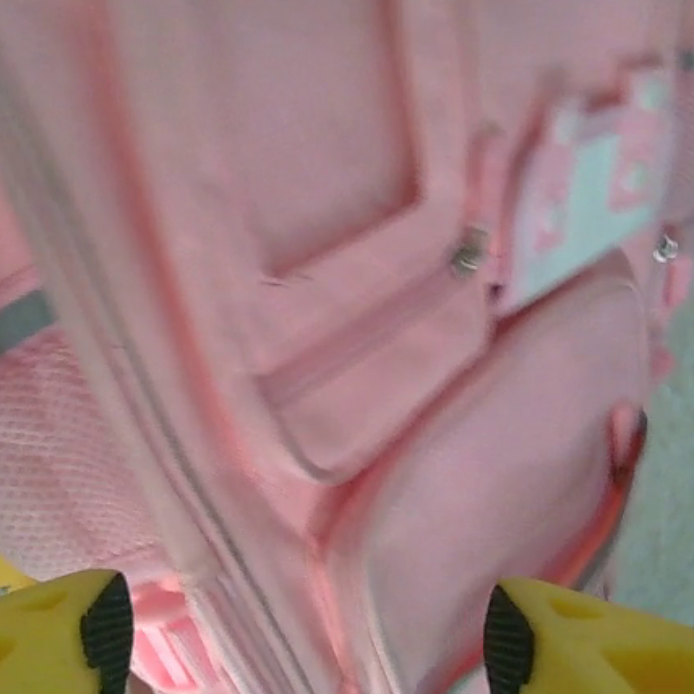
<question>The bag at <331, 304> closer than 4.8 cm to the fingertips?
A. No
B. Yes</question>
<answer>A</answer>
